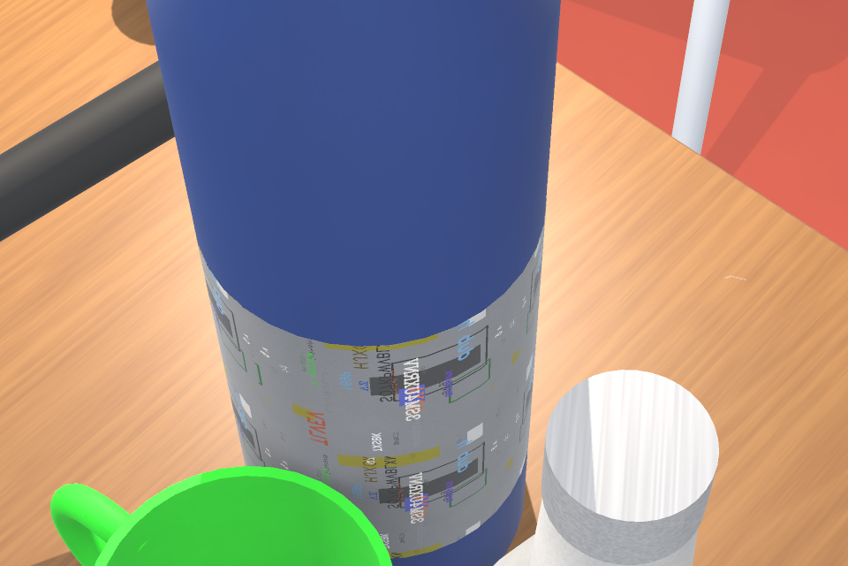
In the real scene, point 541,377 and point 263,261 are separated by 0.21 m, point to point.
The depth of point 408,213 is 0.35 m.
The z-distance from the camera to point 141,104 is 0.48 m.
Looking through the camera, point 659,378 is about 0.30 m away.
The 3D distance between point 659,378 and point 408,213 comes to 0.08 m.
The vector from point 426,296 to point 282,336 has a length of 0.04 m.
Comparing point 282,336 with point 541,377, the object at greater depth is point 541,377.
